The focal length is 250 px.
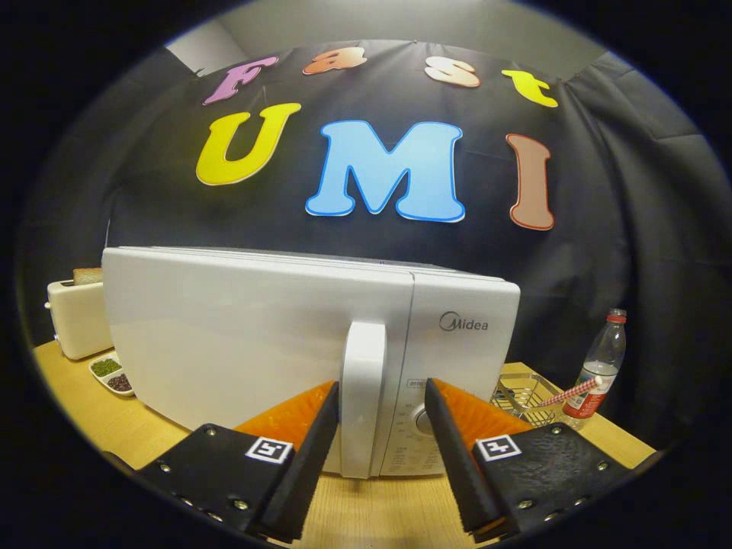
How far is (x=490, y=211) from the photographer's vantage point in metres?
0.485

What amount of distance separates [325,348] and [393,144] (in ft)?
1.739

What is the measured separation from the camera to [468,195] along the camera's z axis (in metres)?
0.484

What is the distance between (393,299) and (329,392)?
72 mm

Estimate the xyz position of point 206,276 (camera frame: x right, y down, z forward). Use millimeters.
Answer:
(-110, 0, 147)

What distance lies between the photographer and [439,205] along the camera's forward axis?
48.8cm

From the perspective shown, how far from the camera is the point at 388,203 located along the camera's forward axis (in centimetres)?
49.7

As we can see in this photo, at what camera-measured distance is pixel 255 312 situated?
145mm

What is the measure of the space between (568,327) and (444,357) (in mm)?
612

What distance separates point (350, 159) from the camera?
0.500 meters

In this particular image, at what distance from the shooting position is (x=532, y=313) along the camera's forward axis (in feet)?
1.644

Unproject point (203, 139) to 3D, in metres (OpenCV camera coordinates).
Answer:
(-0.510, -0.477, 0.531)

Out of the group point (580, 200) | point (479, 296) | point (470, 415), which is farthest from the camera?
point (580, 200)

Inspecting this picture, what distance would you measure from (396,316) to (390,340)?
0.67 inches

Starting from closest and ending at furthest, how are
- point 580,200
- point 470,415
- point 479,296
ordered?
point 470,415 < point 479,296 < point 580,200

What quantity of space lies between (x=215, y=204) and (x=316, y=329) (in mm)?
577

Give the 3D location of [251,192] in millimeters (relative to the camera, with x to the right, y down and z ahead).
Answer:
(-275, -224, 521)

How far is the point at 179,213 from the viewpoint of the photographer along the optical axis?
21.06 inches

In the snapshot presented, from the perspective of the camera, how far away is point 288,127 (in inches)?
20.31

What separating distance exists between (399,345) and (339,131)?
0.576 metres

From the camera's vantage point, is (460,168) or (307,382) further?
(460,168)

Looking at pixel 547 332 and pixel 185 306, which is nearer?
pixel 185 306
